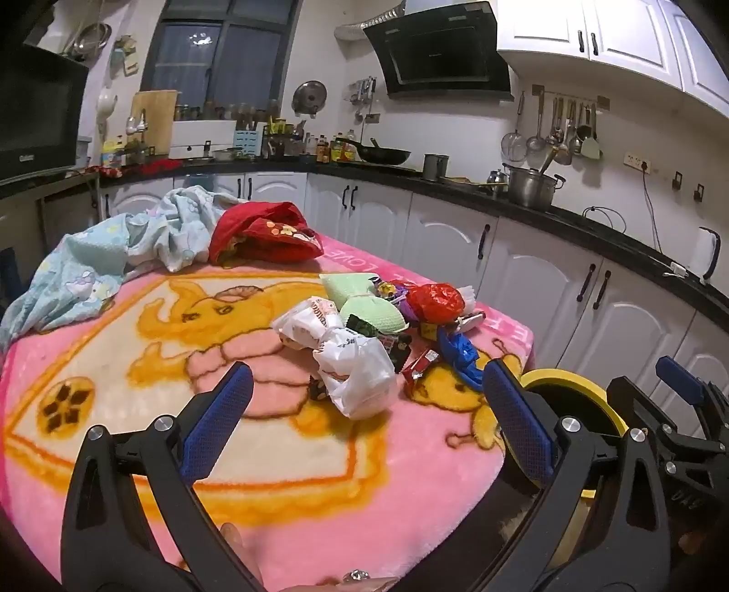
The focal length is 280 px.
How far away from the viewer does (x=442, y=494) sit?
6.98 inches

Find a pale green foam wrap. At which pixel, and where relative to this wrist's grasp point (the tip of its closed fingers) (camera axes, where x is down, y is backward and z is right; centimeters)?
(365, 301), offset (-2.0, -21.7, 0.1)

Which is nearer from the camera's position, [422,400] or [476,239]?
[422,400]

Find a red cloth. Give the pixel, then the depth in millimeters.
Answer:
[269,235], 495 millimeters

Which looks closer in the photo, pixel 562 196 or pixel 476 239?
pixel 476 239

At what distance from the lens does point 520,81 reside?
1.029 meters

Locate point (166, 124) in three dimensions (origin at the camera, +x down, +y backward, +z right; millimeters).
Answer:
(-1100, -1277, -1318)

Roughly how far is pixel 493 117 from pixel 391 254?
0.990m

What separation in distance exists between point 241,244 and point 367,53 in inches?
87.53

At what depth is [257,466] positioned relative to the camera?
18.0cm

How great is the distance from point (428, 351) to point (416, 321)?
0.046m

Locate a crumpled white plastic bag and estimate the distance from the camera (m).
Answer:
[351,364], 0.224 m

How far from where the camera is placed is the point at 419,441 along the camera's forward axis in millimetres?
228

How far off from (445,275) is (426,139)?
1031 mm

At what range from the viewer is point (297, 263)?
570 millimetres

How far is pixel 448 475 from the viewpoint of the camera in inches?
7.68

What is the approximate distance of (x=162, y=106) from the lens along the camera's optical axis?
3.903 feet

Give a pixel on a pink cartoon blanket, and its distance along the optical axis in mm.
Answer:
[319,460], 198 mm

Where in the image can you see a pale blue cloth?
[114,255]

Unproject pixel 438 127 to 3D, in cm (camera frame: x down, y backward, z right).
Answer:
(-100.7, -149.6, 46.4)

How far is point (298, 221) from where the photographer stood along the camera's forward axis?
590mm

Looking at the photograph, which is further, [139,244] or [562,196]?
[562,196]
